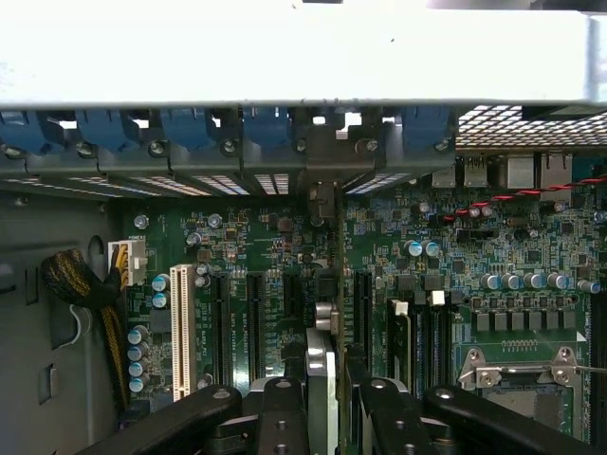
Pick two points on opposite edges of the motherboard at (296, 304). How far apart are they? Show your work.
Physical size ≈ 28.0 cm
Edge pixels: (126, 300), (590, 313)
Size in pixels = √((590 − 126)² + (313 − 300)²) = 464 px
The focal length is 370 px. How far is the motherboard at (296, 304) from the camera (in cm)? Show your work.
Distance from the camera = focal length × physical size ÷ size in pixels = 370 × 28.0 ÷ 464 = 22.3 cm
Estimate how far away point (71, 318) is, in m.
0.17
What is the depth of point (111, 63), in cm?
6.5
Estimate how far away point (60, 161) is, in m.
0.11
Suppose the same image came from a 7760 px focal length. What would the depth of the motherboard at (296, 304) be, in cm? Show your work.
Distance from the camera = focal length × physical size ÷ size in pixels = 7760 × 28.0 ÷ 464 = 468.3 cm
